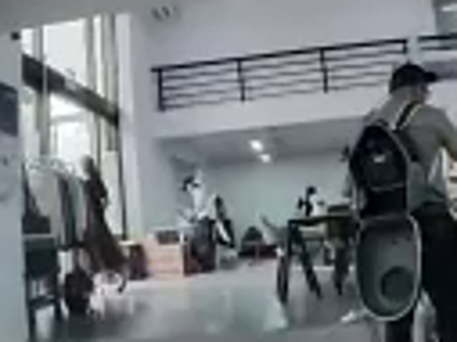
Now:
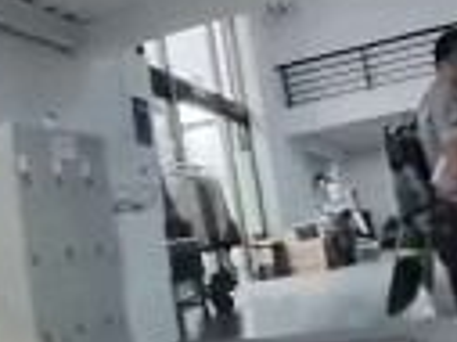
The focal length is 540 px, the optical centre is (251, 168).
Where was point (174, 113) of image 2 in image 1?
[43, 104]
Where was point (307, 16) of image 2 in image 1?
[188, 22]
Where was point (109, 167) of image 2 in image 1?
out of view
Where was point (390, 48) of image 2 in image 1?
[267, 63]
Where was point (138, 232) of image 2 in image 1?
out of view
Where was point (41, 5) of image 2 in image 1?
out of view
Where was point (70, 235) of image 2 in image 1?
out of view
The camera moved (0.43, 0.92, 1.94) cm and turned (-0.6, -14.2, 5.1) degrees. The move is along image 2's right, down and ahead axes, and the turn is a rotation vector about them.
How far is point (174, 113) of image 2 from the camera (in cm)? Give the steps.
In image 1: (43, 104)
Lens distortion: too large to triangulate
Depth: about 516.7 cm
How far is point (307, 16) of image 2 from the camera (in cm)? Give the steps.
In image 1: (188, 22)
Lens distortion: small
Corrected for the turn = (188, 22) rotated by (0.6, 14.2, -5.1) degrees = (309, 16)
Disparity in x = 309 - 307 = 2 px, too small to triangulate
Depth: about 554.3 cm
